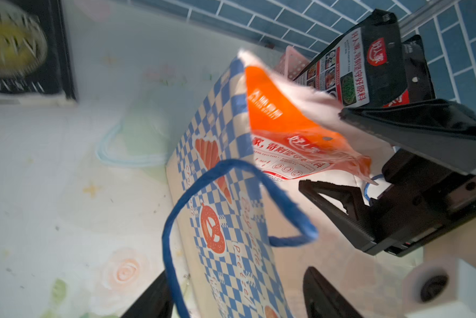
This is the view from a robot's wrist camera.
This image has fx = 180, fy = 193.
(1) The gripper needs to line up with the dark book; what side-to-side move does that take?
Solution: left: 0.291 m
(2) Say the depth of the dark book.
Solution: 0.251 m
(3) in the cam frame, jaws up or down toward the dark book
Solution: up
